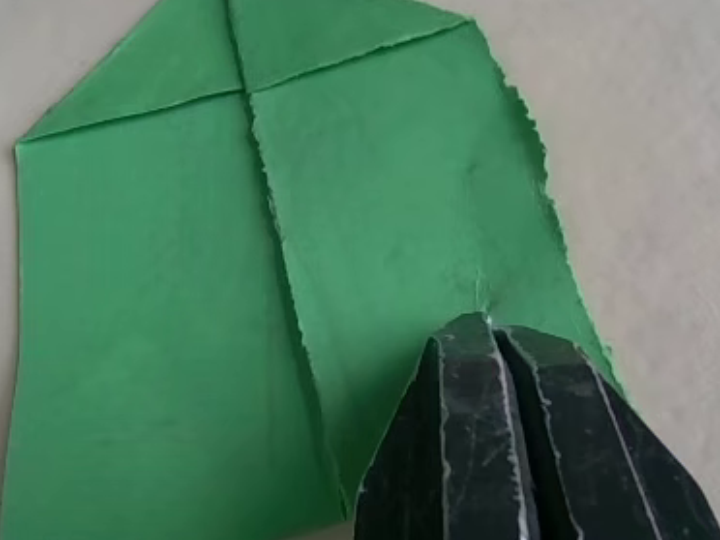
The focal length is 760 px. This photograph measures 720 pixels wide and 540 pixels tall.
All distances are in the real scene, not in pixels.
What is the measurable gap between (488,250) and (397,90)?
0.034 m

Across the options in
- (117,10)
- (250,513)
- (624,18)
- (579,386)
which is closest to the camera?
(579,386)

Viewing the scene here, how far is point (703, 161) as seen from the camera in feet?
0.372

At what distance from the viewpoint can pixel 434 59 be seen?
5.12 inches

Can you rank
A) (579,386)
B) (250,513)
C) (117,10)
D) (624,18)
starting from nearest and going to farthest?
(579,386) < (250,513) < (624,18) < (117,10)

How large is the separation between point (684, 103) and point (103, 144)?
3.93 inches

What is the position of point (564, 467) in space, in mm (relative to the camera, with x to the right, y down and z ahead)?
(18, 17, 64)

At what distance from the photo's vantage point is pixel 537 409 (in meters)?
0.074

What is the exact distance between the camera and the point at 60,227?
132 mm

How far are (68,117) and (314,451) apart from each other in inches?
3.11

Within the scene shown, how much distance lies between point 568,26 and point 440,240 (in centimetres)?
4.8

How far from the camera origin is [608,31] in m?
0.127

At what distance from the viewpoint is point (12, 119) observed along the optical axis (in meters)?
0.146

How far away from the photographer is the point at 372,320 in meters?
0.111

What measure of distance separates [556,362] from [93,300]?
7.5cm

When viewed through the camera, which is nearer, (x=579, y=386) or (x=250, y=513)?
(x=579, y=386)

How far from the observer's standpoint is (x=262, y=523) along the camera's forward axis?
0.103m

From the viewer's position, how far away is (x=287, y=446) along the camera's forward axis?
107mm

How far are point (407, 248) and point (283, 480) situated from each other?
3.8 cm

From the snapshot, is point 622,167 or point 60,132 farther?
point 60,132

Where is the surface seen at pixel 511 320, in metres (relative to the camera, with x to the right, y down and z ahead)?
(0.022, 0.007, 0.107)

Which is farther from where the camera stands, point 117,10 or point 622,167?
point 117,10

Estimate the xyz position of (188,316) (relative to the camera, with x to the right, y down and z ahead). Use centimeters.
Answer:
(-2.6, 0.7, 11.9)
